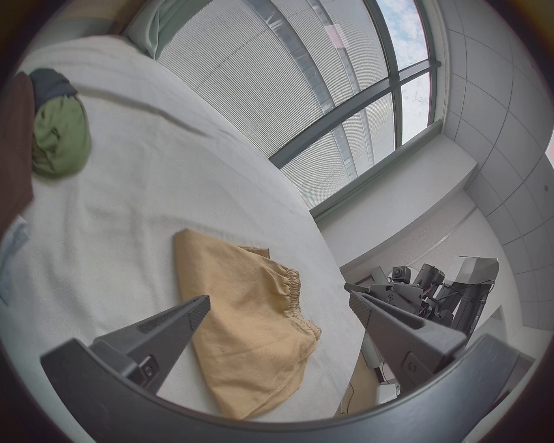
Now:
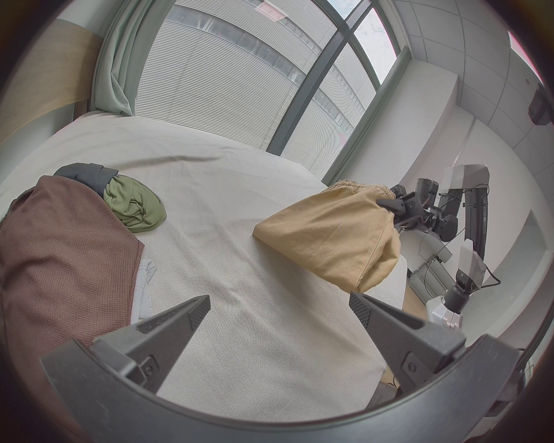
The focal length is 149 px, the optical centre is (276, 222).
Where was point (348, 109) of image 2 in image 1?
[359, 157]
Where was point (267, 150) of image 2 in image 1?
[269, 159]
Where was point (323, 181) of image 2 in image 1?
[311, 212]
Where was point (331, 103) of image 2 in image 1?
[347, 145]
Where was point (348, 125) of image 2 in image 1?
[354, 171]
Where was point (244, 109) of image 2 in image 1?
[264, 109]
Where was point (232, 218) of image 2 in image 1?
[168, 211]
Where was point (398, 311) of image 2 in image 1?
on the gripper
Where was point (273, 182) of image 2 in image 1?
[256, 191]
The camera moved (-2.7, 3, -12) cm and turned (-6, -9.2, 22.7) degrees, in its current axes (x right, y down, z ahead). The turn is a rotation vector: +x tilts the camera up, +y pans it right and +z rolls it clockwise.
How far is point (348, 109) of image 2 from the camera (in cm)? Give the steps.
Match in image 1: (359, 157)
Lens distortion: too large to triangulate
Depth by eye ≈ 144.1 cm
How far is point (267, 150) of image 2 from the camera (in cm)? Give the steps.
Match in image 1: (269, 159)
Lens distortion: small
With the camera's turn undone = (269, 159) rotated by (6, 9.2, -22.7) degrees = (265, 144)
Parallax in y = 144 − 150 = -6 px, too small to triangulate
Depth by eye ≈ 146.9 cm
